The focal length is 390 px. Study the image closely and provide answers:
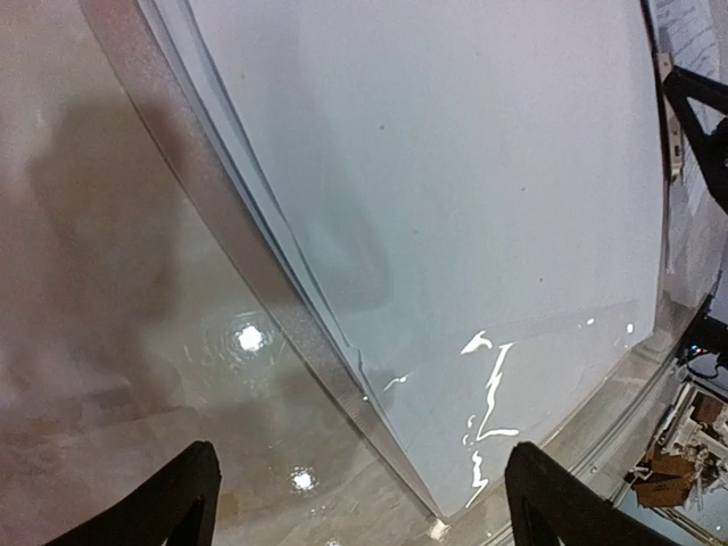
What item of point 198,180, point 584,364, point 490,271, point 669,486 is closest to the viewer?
point 198,180

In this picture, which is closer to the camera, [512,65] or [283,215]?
[283,215]

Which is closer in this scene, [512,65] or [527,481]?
[527,481]

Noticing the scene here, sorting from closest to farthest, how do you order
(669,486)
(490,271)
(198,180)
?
(198,180)
(490,271)
(669,486)

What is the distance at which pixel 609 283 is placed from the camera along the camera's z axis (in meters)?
0.225

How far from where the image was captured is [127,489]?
0.103m

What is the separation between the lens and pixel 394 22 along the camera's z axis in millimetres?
100

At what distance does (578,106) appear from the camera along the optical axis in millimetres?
153

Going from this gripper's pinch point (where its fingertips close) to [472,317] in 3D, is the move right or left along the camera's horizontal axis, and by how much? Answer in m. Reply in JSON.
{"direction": "right", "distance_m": 0.046}

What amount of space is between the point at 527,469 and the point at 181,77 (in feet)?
0.418

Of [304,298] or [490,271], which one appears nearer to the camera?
[304,298]

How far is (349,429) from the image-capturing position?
14.3cm

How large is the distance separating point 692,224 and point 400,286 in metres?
0.409

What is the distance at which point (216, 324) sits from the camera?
0.104m

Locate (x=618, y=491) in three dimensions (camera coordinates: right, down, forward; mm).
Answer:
(672, 587, 741)

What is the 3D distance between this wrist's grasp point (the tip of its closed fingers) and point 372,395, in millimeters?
50

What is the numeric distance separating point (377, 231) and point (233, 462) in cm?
9.5

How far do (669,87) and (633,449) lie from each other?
72.2 cm

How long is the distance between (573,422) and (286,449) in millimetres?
267

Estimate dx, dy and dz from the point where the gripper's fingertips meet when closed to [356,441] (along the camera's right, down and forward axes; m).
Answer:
(-0.002, 0.019, 0.055)

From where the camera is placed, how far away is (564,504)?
0.203ft

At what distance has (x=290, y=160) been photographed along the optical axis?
3.93 inches

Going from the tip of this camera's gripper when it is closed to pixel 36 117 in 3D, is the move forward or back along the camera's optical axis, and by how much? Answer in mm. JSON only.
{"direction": "back", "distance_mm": 29}

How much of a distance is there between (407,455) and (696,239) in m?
0.455

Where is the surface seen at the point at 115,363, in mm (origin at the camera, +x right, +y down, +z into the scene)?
(-69, 27, 91)

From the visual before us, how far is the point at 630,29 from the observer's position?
16.2 cm

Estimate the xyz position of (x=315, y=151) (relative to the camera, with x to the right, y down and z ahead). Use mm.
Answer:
(-12, -32, 102)
